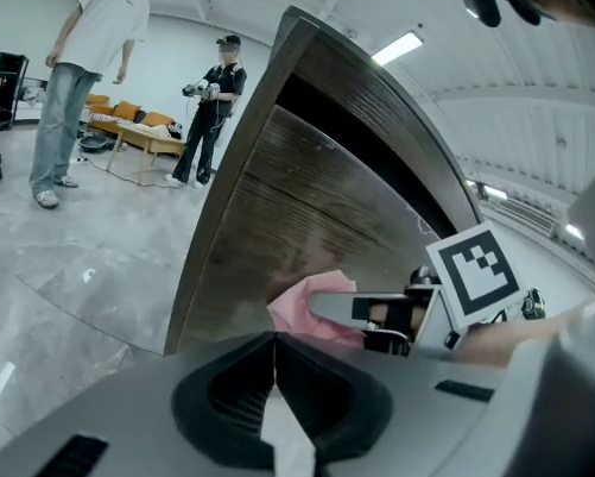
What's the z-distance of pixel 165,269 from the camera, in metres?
Around 0.710 m.

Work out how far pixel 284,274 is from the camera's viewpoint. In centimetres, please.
Around 20.0 cm.

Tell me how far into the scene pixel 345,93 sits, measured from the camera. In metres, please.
Around 0.134 m.

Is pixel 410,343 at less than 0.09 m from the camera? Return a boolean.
False

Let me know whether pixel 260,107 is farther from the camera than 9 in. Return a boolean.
False

